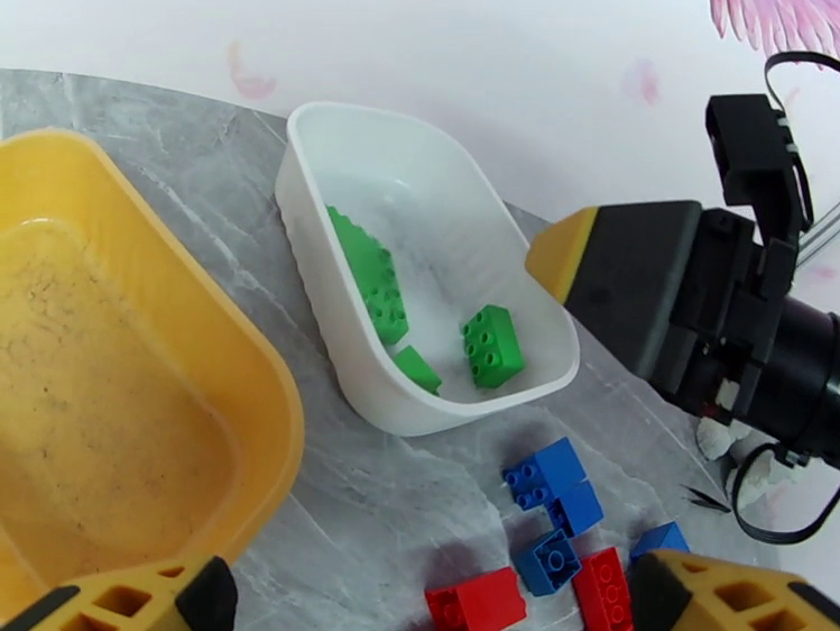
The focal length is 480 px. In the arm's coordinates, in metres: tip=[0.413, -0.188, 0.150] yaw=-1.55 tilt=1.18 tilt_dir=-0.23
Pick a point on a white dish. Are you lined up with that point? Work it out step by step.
White dish: at (337, 326)
Going straight down, the gripper lands at: (281, 607)
Gap right in the picture ~ 0.001 m
Gap up in the picture ~ 0.143 m
Picture right, in the arm's axes = (cos(yaw), sin(yaw)) = (cos(-1.55), sin(-1.55)) = (0.021, -1.000)
Picture up, in the arm's axes = (-sin(yaw), cos(yaw)) = (1.000, 0.021)
Move = gap right * picture right + gap up * picture up = 0.001 * (0.021, -1.000) + 0.143 * (1.000, 0.021) = (0.143, 0.002) m
Goal = tip + move = (0.413, -0.188) + (0.143, 0.002) = (0.556, -0.186) m
Length of the move = sqrt(0.143**2 + 0.002**2) = 0.143 m
Lined up (within 0.02 m)? 0.143 >= 0.02, so no
